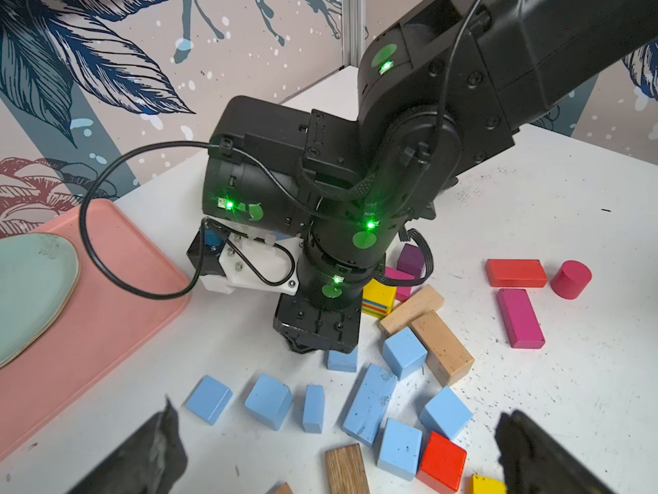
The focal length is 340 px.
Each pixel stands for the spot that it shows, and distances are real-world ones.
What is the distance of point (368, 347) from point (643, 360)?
0.891 ft

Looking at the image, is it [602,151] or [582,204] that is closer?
[582,204]

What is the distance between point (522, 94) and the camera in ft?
0.477

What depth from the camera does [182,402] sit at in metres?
0.337

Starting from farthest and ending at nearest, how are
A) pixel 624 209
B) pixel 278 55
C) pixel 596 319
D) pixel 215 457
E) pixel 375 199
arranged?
pixel 278 55, pixel 624 209, pixel 596 319, pixel 215 457, pixel 375 199

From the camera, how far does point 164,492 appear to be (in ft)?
0.300

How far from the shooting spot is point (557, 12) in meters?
0.127

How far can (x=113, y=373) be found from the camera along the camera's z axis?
35.9cm

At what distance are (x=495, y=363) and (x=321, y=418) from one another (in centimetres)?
18.1

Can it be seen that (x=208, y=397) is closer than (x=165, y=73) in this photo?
Yes

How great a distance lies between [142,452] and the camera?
0.267 feet

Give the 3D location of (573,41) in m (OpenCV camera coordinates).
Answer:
(0.099, -0.079, 0.133)

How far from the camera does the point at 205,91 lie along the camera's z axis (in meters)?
0.608

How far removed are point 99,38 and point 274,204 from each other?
0.456 meters

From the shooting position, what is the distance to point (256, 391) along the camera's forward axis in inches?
12.22

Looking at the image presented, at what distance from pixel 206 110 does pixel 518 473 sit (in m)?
0.667

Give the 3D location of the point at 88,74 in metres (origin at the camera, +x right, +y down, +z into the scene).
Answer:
(-0.333, -0.224, 0.469)

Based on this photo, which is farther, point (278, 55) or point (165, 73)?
point (278, 55)

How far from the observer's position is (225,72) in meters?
0.621

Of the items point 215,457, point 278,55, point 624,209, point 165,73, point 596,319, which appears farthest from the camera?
point 278,55

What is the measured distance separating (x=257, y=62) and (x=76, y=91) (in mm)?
318

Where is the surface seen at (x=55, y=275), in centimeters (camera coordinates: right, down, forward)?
(-33.5, 3.2, 42.6)

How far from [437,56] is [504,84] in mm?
31
